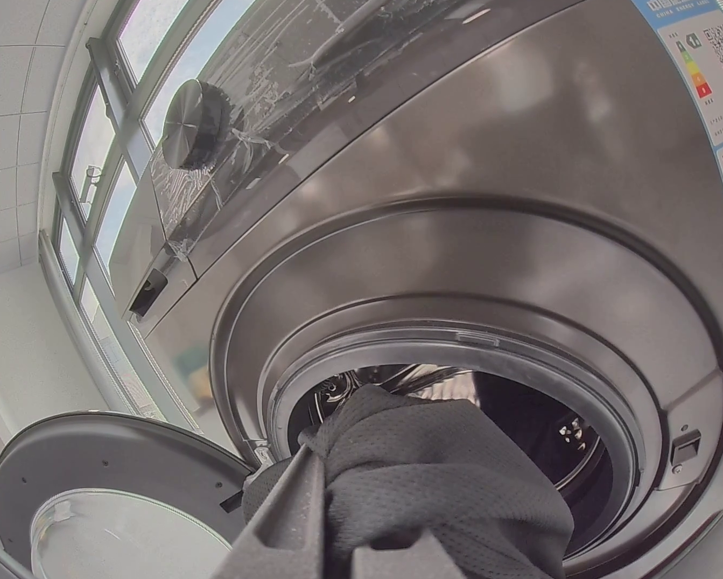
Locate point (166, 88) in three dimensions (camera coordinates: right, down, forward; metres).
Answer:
(-0.992, -1.073, 1.054)

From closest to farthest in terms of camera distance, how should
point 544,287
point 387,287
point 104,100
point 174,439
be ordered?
point 544,287 → point 387,287 → point 174,439 → point 104,100

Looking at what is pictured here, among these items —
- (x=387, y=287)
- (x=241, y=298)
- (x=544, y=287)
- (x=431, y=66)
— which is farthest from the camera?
(x=241, y=298)

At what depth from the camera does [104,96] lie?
1054 mm

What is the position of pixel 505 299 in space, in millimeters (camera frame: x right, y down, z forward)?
(71, 5, 131)

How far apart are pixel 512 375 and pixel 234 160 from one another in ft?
0.634

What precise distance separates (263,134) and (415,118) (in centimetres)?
7.8

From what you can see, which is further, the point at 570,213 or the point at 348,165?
the point at 348,165

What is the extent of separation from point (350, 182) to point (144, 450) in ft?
1.040

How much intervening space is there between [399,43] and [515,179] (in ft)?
0.248

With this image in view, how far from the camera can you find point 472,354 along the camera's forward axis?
0.142 metres

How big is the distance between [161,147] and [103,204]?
2.307 m

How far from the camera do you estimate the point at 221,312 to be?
20.6cm

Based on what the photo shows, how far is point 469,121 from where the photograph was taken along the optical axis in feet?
0.338

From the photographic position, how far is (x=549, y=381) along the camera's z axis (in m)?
0.129

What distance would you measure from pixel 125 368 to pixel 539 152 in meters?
3.181

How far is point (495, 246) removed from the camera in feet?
0.402

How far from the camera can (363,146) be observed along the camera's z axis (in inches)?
4.79

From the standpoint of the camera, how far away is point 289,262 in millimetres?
166

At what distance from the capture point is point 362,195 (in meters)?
0.132

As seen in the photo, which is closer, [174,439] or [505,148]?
[505,148]

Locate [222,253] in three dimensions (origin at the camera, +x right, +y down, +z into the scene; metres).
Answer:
(-0.097, -0.025, 0.180)

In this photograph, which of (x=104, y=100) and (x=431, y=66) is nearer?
(x=431, y=66)
